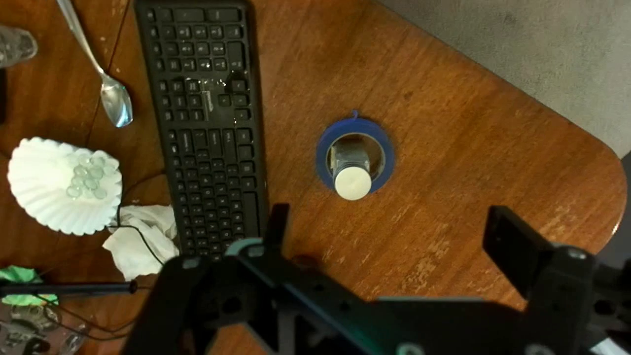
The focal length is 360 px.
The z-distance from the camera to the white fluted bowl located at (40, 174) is 514 millimetres.
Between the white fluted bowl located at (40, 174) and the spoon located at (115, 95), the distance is 170 millimetres.
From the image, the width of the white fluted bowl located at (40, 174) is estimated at 152 millimetres.
